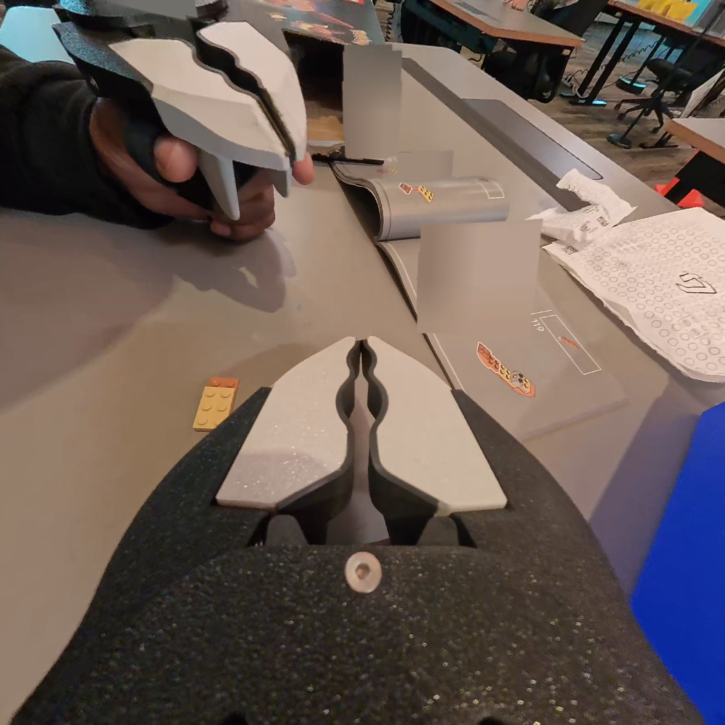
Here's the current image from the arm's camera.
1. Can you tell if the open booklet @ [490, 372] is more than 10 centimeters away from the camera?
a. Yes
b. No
a
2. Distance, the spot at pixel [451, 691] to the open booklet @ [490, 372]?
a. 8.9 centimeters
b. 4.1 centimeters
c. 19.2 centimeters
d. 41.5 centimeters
c
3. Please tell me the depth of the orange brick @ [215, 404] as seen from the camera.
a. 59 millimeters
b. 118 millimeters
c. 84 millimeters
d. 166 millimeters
d
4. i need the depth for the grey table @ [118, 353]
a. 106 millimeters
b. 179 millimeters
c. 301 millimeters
b
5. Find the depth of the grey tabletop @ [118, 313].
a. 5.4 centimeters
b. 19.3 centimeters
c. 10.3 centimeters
b
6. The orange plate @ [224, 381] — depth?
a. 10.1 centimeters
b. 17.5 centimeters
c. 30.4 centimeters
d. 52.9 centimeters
b
